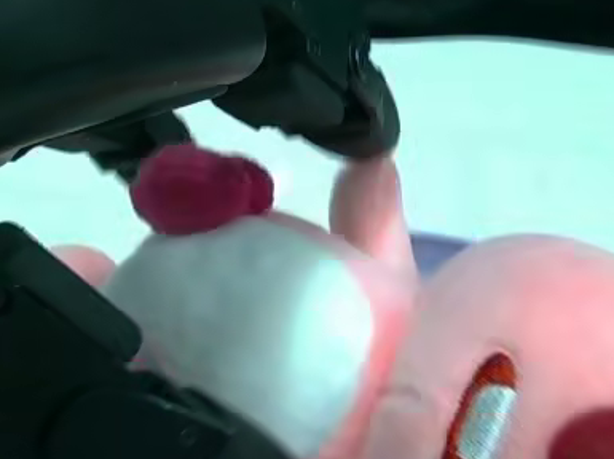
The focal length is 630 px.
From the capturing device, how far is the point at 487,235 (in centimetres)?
30.3

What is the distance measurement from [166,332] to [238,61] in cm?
5.8

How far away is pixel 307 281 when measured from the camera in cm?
12.7

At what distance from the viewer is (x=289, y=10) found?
11.4 centimetres

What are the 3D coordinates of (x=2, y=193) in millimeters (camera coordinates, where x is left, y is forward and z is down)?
(141, 285, -17)

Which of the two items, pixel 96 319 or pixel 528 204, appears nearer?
pixel 96 319

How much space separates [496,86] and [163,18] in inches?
14.09

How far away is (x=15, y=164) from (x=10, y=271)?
0.245 m

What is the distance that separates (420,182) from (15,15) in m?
0.278

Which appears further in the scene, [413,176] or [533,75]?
[533,75]

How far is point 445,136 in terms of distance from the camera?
0.356 metres

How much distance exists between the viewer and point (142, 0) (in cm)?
7.3

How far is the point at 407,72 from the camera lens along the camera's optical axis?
0.400 m

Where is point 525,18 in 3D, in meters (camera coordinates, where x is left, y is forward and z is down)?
(-0.232, 0.685, -0.226)

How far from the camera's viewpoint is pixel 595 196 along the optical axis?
33.4 cm

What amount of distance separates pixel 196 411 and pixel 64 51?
0.055 m

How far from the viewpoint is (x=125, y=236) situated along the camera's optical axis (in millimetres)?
275

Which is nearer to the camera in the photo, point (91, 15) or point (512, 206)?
point (91, 15)

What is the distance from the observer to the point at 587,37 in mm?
686

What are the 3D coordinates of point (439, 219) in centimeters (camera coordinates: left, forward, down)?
(-6.3, 30.7, -0.5)

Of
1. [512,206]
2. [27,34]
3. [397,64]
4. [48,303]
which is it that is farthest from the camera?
[397,64]

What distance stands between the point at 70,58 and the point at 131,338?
1.72 inches

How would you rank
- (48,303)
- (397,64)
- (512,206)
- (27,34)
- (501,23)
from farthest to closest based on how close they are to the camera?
(501,23), (397,64), (512,206), (48,303), (27,34)
